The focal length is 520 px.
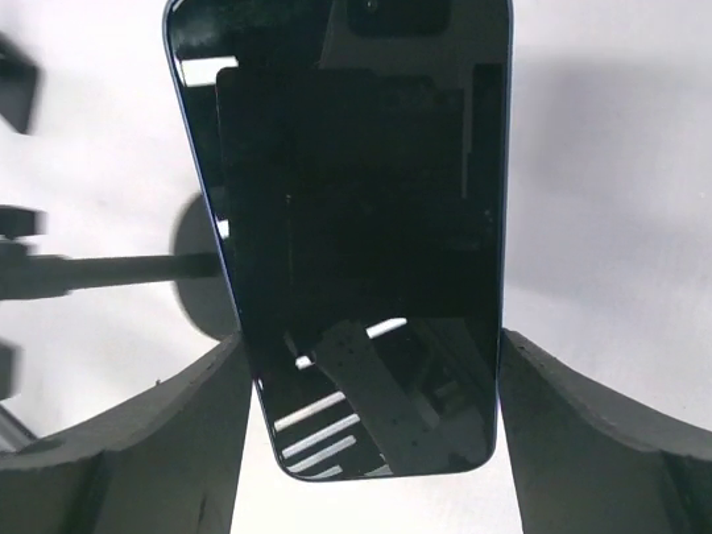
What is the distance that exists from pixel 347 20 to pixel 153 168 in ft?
1.161

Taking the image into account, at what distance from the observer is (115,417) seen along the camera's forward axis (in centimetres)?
9.0

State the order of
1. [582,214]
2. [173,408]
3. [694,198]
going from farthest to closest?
[582,214]
[694,198]
[173,408]

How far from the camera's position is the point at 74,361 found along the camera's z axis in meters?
0.504

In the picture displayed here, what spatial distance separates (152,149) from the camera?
41.4 cm

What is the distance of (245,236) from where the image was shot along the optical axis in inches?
4.86

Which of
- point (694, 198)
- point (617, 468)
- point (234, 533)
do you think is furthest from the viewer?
point (234, 533)

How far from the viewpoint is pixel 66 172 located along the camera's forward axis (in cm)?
49.2

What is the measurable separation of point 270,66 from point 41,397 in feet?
1.880

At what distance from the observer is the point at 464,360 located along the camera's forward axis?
139 mm

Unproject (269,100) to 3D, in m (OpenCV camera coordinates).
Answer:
(-0.017, -0.034, 0.107)

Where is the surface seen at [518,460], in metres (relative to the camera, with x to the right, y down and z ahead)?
(0.040, 0.047, 0.122)

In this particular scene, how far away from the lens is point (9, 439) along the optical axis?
1.982 feet

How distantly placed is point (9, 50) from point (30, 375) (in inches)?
13.06

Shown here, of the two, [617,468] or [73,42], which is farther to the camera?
[73,42]

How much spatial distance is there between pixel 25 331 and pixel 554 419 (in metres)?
0.607

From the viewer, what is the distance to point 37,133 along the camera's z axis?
0.519 m

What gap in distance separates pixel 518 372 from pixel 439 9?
8.1 centimetres

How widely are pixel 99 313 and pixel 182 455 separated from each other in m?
0.429

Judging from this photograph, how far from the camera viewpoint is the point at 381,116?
10.7 centimetres

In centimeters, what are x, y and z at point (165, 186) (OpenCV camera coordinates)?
(-14.7, -6.2, 40.8)

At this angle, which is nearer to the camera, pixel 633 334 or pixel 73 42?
pixel 633 334

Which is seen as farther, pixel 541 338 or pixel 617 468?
pixel 541 338
